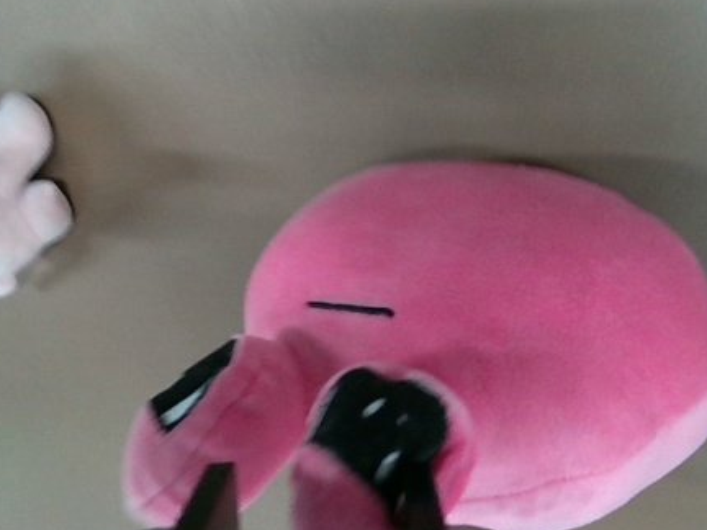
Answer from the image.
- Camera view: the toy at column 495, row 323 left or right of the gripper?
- Right
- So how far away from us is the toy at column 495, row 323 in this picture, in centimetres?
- 21.1 centimetres
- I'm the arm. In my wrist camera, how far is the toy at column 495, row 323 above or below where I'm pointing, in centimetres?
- Up: 3.5 centimetres
